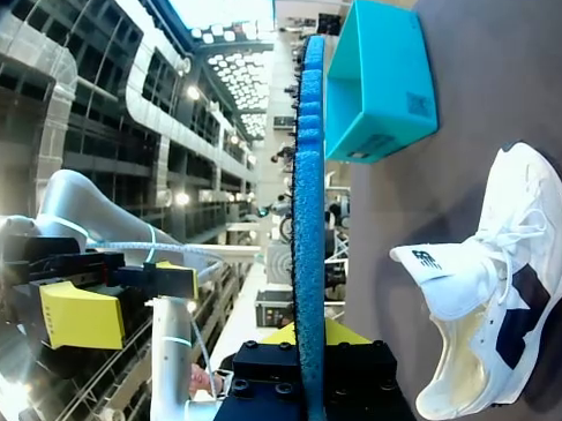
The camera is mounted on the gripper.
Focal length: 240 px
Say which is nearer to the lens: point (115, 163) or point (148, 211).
Point (115, 163)
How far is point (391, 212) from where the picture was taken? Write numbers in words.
Two feet
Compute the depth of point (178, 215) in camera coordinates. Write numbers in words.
Twenty-two feet
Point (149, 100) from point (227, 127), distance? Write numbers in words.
Ten feet
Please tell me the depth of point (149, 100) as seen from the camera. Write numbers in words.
Sixteen feet
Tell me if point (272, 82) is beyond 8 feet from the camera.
Yes
